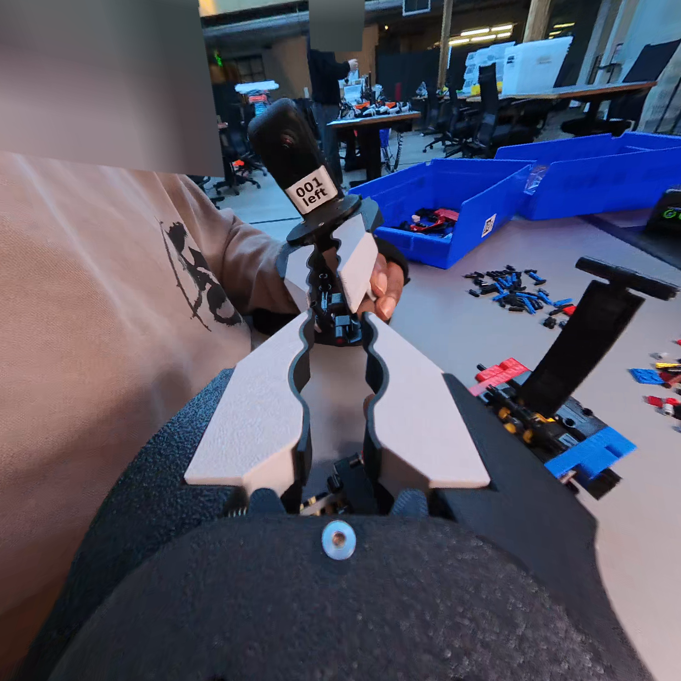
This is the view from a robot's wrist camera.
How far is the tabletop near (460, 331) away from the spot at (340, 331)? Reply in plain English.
The estimated distance from the spot at (340, 331) to the tabletop near (460, 331) is 24.0 cm.
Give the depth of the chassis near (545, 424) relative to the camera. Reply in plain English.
The range from the camera to the chassis near (545, 424) is 18.0 cm.
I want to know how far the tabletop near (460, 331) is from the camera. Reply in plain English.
The camera depth at the tabletop near (460, 331) is 33.8 cm.
